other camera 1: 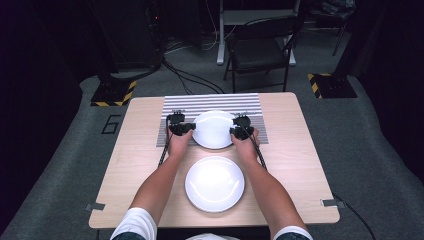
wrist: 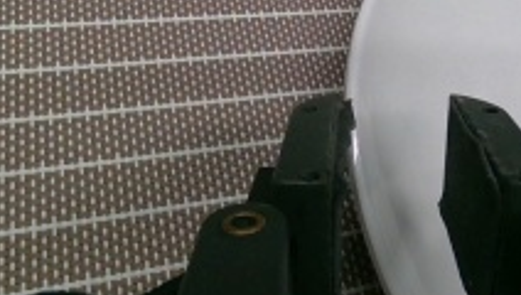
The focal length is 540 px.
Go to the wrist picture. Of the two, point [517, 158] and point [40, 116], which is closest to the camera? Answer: Point [517, 158]
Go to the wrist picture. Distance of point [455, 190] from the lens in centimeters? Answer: About 8.9 centimeters
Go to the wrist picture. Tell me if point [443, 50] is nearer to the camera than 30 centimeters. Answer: Yes
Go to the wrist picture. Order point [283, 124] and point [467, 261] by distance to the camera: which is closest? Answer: Point [467, 261]
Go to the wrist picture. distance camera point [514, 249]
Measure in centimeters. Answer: About 7.0 centimeters
